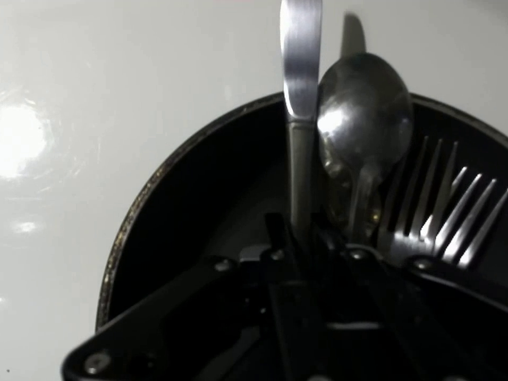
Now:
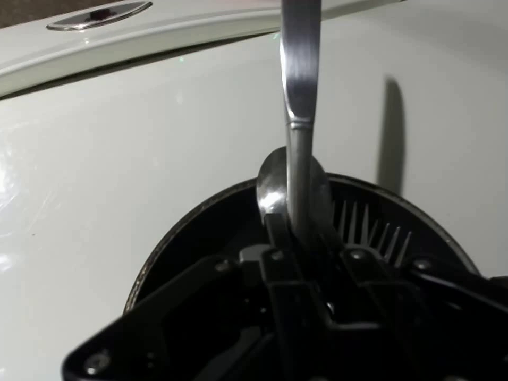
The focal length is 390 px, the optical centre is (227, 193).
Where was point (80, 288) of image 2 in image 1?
[82, 198]
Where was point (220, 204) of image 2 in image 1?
[266, 112]
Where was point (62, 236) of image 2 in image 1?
[71, 137]
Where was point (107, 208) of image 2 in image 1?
[128, 113]
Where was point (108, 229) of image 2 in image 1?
[125, 136]
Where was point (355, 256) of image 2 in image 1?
on the gripper
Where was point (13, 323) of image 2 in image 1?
out of view
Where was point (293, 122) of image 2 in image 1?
moved
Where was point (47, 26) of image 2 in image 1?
out of view
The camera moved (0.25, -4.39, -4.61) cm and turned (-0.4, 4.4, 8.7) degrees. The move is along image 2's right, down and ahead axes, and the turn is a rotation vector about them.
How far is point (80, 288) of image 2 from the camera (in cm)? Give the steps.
Same point in image 1: (82, 198)
Lens distortion: small
With the camera's turn undone = (82, 198) rotated by (0.4, -4.4, -8.7) degrees = (49, 220)
Disparity in y = 220 - 288 = -68 px
Pixels from centre = 220 - 193 = 27 px
Depth = (focal length × move down - pixels from centre × move ahead) / disparity = (390 × (-4.39) - 27 × (-4.61)) / (-68) = (-1712.1 - (-124.47)) / (-68) = -1587.63 / (-68) = 23.3 cm
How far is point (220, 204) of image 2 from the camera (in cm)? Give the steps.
Same point in image 1: (266, 112)
Lens distortion: small
With the camera's turn undone = (266, 112) rotated by (0.4, -4.4, -8.7) degrees = (223, 107)
Disparity in y = 107 - 204 = -97 px
Pixels from centre = 107 - 193 = -86 px
Depth = (focal length × move down - pixels from centre × move ahead) / disparity = (390 × (-4.39) - (-86) × (-4.61)) / (-97) = (-1712.1 - 396.46) / (-97) = -2108.56 / (-97) = 21.7 cm
